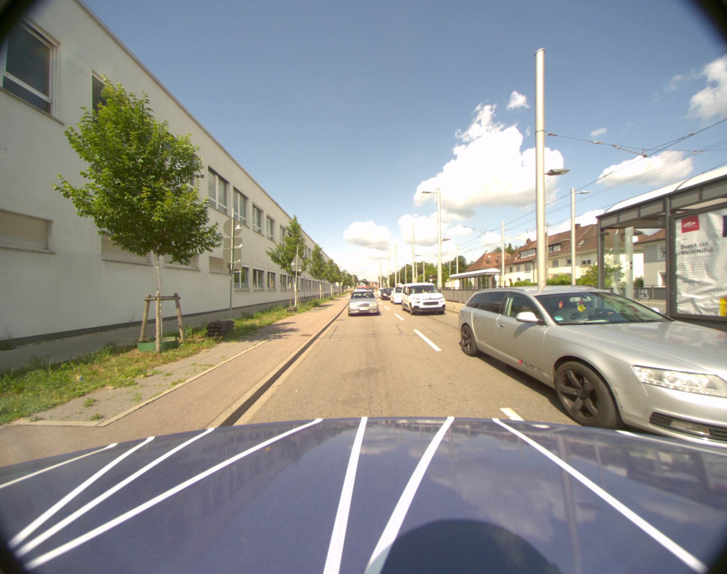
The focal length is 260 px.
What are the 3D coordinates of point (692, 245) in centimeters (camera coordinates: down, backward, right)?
(-76, -435, 557)

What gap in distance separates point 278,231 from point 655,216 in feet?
84.0

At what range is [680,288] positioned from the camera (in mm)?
4495

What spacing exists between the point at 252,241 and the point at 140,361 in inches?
619

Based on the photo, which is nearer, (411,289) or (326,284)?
(411,289)

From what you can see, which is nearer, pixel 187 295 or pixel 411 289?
pixel 187 295

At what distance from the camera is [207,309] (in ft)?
45.3

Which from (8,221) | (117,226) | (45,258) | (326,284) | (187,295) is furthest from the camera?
(326,284)

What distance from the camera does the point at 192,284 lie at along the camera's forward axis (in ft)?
41.2

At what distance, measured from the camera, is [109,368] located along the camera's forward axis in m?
4.96

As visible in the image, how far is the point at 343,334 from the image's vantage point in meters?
9.33

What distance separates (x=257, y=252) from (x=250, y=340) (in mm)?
14410

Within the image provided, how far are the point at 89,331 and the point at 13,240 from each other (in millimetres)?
2936

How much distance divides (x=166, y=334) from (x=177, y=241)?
16.5 ft

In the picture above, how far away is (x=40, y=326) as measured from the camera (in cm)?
661

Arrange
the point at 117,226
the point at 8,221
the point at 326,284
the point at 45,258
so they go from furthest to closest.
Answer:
the point at 326,284, the point at 45,258, the point at 8,221, the point at 117,226

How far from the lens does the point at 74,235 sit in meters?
7.41

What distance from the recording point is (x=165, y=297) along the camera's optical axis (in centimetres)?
1086

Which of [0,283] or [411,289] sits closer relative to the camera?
[0,283]

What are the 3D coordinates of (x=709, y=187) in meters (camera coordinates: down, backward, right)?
(-1.70, -4.26, 5.74)

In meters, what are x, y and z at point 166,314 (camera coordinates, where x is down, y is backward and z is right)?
(1.04, -10.82, -8.42)

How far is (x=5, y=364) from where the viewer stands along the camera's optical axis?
17.4 feet

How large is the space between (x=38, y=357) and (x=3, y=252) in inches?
101
